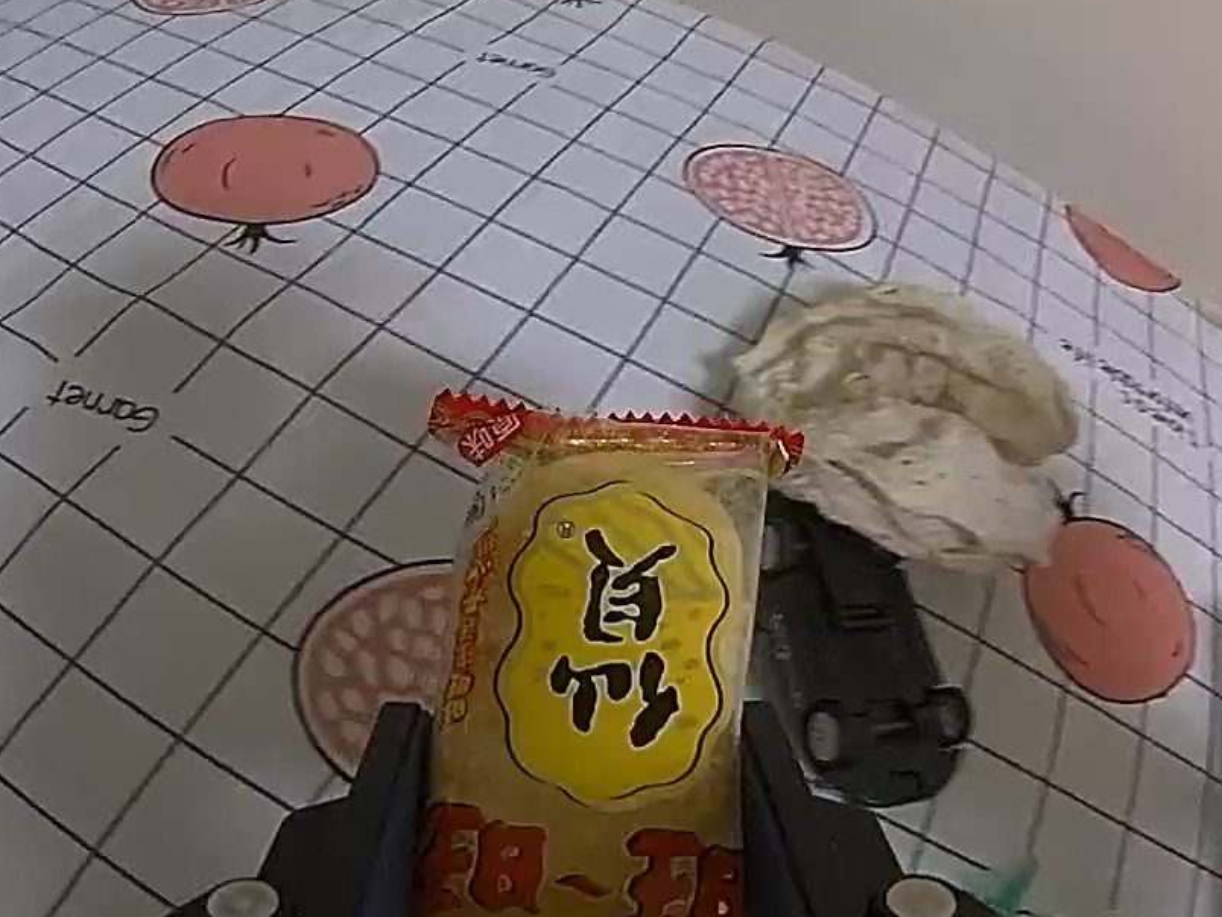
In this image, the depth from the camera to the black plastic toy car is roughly 18 cm.
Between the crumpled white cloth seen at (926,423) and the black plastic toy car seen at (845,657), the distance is 5 cm.
